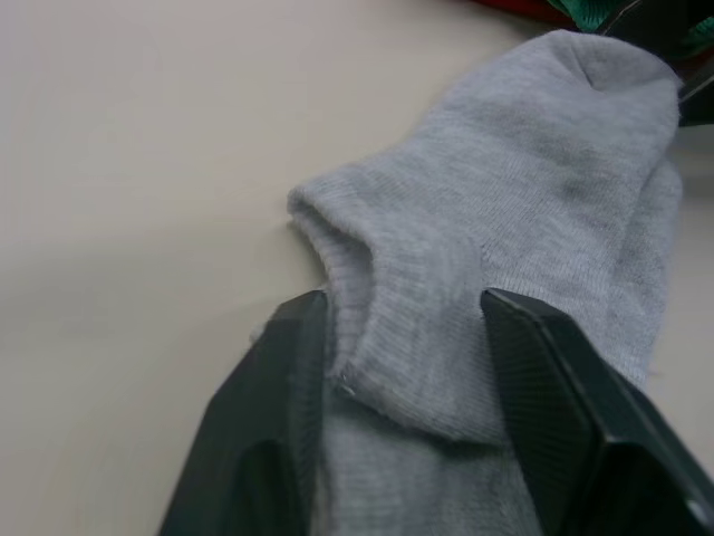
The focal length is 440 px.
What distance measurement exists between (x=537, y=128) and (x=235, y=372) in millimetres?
125

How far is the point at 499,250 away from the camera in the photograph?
0.380 feet

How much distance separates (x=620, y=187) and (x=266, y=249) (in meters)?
0.10

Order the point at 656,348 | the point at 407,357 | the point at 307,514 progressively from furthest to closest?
1. the point at 656,348
2. the point at 407,357
3. the point at 307,514

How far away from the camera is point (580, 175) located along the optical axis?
13.2 cm

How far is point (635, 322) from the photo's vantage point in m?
0.11

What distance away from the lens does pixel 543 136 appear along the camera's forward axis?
0.14 metres

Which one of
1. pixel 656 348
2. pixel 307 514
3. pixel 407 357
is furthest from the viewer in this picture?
pixel 656 348

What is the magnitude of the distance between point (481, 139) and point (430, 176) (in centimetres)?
2.9

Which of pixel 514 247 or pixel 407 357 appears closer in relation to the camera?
pixel 407 357

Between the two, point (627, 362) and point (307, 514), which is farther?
point (627, 362)

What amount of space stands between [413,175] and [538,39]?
0.342 feet

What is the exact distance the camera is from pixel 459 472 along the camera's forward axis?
0.273 feet

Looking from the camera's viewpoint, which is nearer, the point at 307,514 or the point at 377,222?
the point at 307,514

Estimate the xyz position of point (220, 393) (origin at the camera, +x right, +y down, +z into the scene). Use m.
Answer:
(-0.020, 0.019, 0.065)

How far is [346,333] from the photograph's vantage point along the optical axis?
8.9 cm

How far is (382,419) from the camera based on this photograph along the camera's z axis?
0.274 feet

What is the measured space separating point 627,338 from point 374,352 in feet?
0.23

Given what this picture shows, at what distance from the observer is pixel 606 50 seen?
168 mm

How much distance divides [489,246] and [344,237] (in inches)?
1.54

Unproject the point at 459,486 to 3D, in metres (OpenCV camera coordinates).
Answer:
(0.020, 0.042, 0.082)

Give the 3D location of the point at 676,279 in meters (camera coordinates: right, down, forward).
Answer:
(0.096, 0.004, 0.128)

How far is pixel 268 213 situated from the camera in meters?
0.12
